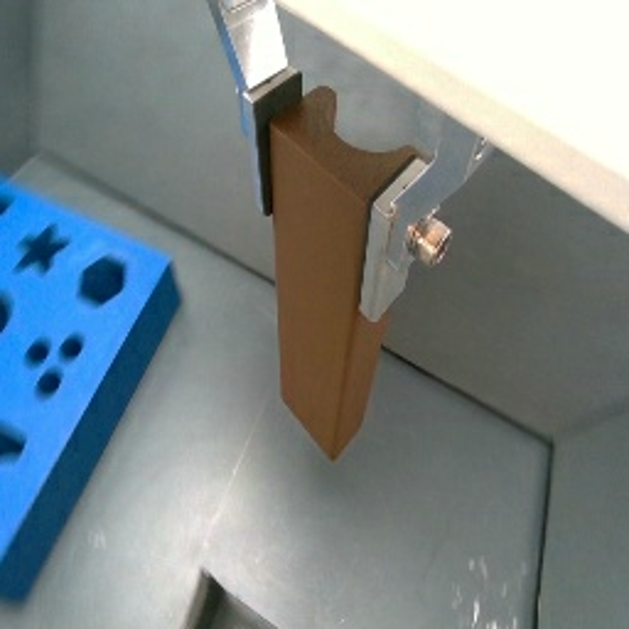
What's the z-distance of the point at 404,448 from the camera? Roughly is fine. 34 centimeters
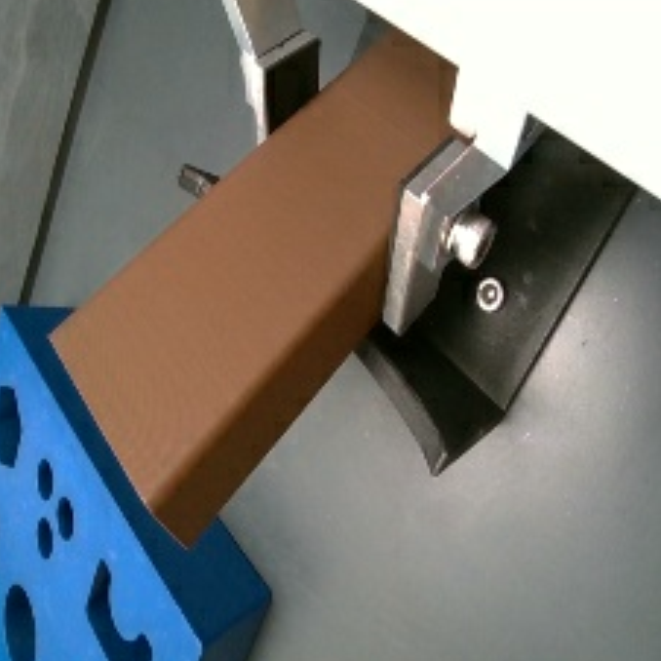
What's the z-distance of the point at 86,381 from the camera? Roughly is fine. 11 centimeters
